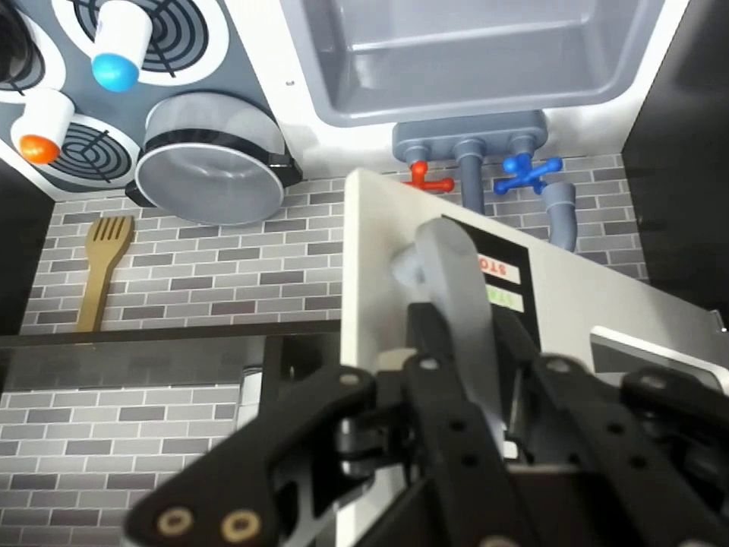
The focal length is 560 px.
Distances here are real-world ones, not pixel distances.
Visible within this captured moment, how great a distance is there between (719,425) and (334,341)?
27.6 centimetres

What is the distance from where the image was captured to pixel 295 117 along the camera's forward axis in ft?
1.610

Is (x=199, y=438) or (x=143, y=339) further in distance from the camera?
(x=199, y=438)

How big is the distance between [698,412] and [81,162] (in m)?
0.568

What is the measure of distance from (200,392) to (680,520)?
1.501ft

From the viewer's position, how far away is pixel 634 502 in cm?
7.8

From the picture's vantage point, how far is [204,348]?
0.389m

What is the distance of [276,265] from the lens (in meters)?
0.524

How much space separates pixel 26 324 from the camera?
1.797ft

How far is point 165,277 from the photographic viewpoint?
1.772ft

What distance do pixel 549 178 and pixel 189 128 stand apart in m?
0.317

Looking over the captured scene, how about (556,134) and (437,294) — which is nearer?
(437,294)

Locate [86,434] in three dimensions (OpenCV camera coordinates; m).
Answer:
(-0.244, 0.141, 0.488)

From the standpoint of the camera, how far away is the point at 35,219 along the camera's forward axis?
0.575 meters

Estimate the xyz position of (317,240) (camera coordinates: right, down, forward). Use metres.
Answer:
(-0.045, -0.031, 0.527)

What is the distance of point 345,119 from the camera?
0.486 meters

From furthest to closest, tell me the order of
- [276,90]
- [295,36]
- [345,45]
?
[345,45] > [276,90] > [295,36]

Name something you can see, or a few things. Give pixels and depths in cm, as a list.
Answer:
- shelf (106, 342): 38.0 cm
- grey door handle (456, 285): 16.2 cm
